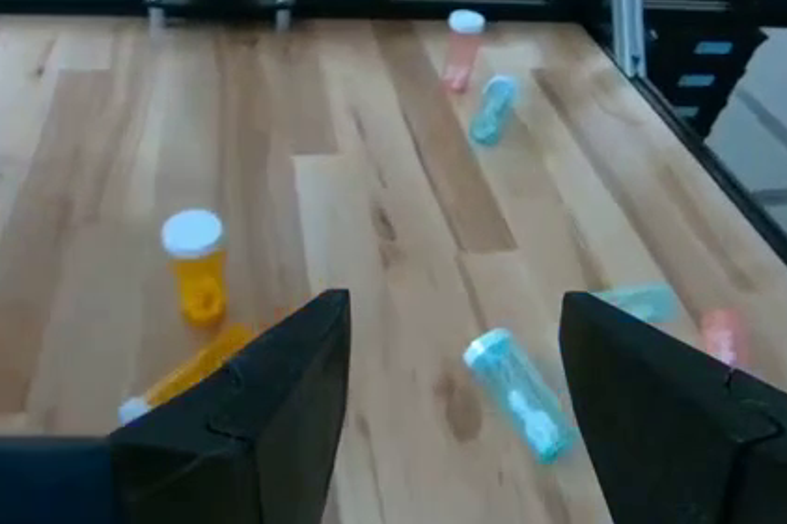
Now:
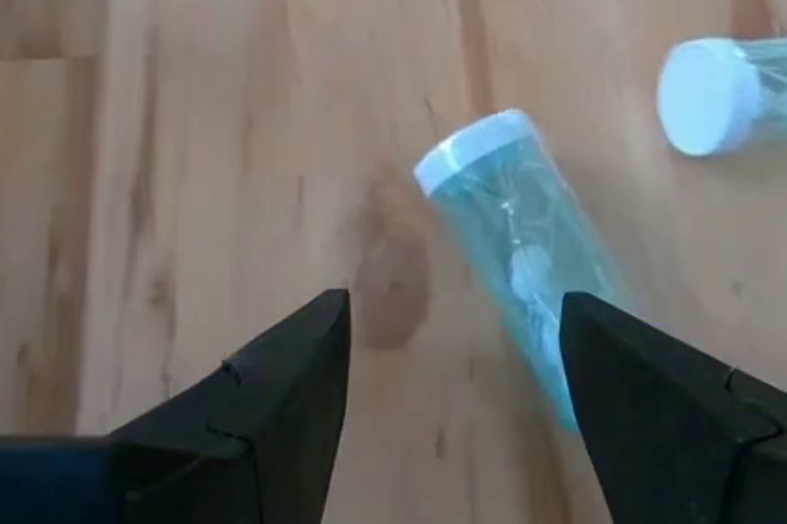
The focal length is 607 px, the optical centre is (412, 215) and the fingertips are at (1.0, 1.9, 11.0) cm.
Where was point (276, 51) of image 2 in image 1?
[390, 317]
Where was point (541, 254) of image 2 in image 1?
[522, 391]
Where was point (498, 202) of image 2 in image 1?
[501, 365]
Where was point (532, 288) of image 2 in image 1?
[520, 406]
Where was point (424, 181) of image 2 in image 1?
[467, 360]
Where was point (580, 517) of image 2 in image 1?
[577, 523]
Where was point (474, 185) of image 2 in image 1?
[490, 358]
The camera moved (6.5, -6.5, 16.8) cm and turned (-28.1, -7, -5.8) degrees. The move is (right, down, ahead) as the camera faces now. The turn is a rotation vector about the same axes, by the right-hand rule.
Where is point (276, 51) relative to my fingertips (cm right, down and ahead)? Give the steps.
Match in image 1: (390, 317)
Lens distortion: small
Without the rotation = (390, 317) rotated by (28.1, 7, 5.8) degrees = (472, 12)
Disparity in x = 472 - 276 = 196 px
Pixels from centre = 472 - 412 = 60 px
Depth = (focal length * move right - pixels from centre * move ahead) / disparity = (607 * 6.5 - 60 * 16.8) / 196 = (3945.5 - 1008) / 196 = 2937.5 / 196 = 15.0 cm
Right of the camera = (x - centre x) * depth / focal length = (276 - 412) * 15.0 / 607 = -3.4 cm
Down from the camera = (y - centre y) * depth / focal length = (51 - 215) * 15.0 / 607 = -4.1 cm
Offset = (right, down, depth) - fingertips = (-3.4, -4.1, 15.0) - (1.0, 1.9, 11.0) = (-4.4, -6.0, 4.0) cm
Between the fingers? no
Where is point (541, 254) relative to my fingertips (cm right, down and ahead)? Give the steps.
Match in image 1: (522, 391)
Lens distortion: small
Without the rotation = (522, 391) rotated by (28.1, 7, 5.8) degrees = (595, 102)
Disparity in y = 102 - 254 = -152 px
Pixels from centre = 102 - 215 = -113 px
Depth = (focal length * move down - pixels from centre * move ahead) / disparity = (607 * (-6.5) - (-113) * 16.8) / (-152) = (-3945.5 - (-1898.4)) / (-152) = -2047.1 / (-152) = 13.5 cm
Right of the camera = (x - centre x) * depth / focal length = (541 - 412) * 13.5 / 607 = 2.9 cm
Down from the camera = (y - centre y) * depth / focal length = (254 - 215) * 13.5 / 607 = 0.9 cm
Offset = (right, down, depth) - fingertips = (2.9, 0.9, 13.5) - (1.0, 1.9, 11.0) = (1.9, -1.0, 2.5) cm
Between the fingers? no
